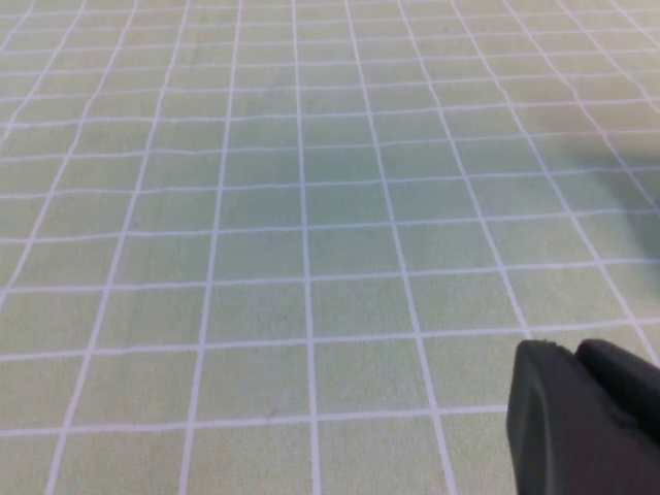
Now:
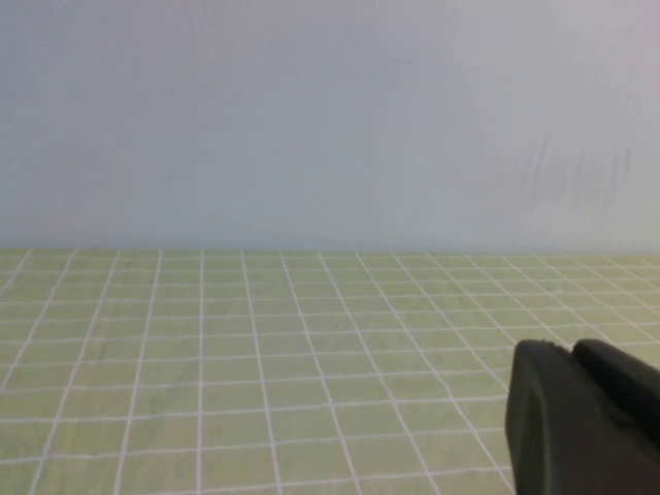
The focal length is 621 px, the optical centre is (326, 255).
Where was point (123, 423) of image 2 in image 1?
[221, 122]
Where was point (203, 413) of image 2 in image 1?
[302, 113]
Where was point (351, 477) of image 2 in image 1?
[461, 173]
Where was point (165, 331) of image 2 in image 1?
[257, 37]
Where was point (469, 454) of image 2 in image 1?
[596, 152]
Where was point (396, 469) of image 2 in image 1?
[511, 166]
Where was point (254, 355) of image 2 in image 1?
[353, 59]
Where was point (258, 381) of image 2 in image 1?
[359, 84]
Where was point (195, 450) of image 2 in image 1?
[296, 146]
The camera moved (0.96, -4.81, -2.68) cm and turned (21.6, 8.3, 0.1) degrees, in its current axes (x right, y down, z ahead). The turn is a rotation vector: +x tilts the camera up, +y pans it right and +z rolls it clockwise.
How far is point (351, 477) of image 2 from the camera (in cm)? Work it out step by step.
Match in image 1: (461, 173)
Lens distortion: small
Corrected for the turn = (461, 173) rotated by (-21.6, -8.3, -0.1) degrees = (370, 410)
Shift in y = 410 - 477 = -67 px
Pixels from centre = 410 - 255 = 155 px
Depth = (focal length * move down - pixels from centre * move ahead) / shift = (621 * (-4.81) - 155 * (-2.68)) / (-67) = (-2987.01 - (-415.4)) / (-67) = -2571.61 / (-67) = 38.4 cm
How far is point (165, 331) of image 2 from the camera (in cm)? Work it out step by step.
Match in image 1: (257, 37)
Lens distortion: small
Corrected for the turn = (257, 37) rotated by (-21.6, -8.3, -0.1) degrees = (169, 278)
Shift in y = 278 - 331 = -53 px
Pixels from centre = 278 - 255 = 23 px
Depth = (focal length * move down - pixels from centre * move ahead) / shift = (621 * (-4.81) - 23 * (-2.68)) / (-53) = (-2987.01 - (-61.64)) / (-53) = -2925.37 / (-53) = 55.2 cm
